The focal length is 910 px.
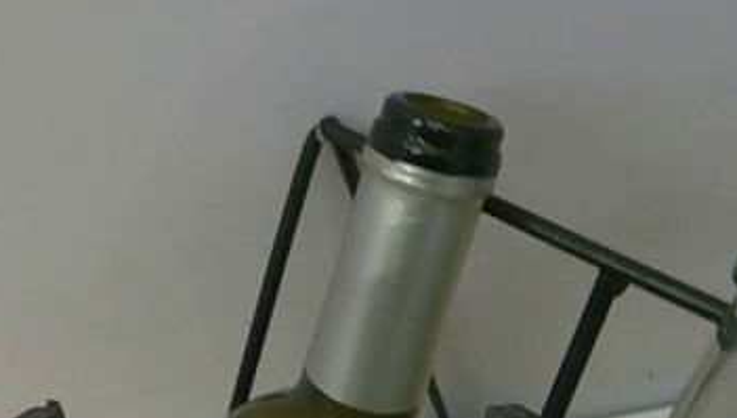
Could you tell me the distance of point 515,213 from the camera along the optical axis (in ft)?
0.691

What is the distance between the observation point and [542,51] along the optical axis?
0.231 metres

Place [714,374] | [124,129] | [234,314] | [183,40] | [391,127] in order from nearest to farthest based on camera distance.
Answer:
[714,374]
[391,127]
[183,40]
[124,129]
[234,314]

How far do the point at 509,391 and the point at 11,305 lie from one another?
0.193 metres

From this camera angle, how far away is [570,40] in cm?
22.9

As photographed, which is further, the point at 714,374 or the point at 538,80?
the point at 538,80

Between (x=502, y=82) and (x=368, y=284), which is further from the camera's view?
(x=502, y=82)

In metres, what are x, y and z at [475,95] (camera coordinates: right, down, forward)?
(0.027, -0.029, 0.239)

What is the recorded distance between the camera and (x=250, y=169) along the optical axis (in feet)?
0.831

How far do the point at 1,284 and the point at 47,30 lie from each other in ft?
0.355

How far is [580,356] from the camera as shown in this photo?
21.4 centimetres

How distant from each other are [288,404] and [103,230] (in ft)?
0.285

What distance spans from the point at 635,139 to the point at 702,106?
0.019 meters

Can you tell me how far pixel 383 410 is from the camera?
0.685 feet

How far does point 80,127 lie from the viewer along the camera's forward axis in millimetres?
233

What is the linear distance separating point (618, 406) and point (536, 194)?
0.141m

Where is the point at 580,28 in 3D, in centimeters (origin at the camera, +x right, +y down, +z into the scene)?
(5.1, -4.4, 22.6)

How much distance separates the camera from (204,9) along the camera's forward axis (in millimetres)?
208

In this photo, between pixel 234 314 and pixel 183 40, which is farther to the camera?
pixel 234 314

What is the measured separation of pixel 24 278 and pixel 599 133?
179 mm

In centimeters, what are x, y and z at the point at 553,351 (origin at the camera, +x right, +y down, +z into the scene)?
(6.8, 5.3, 34.9)

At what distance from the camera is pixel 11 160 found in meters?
0.239

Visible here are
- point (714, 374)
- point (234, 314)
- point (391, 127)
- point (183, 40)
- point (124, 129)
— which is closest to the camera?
point (714, 374)
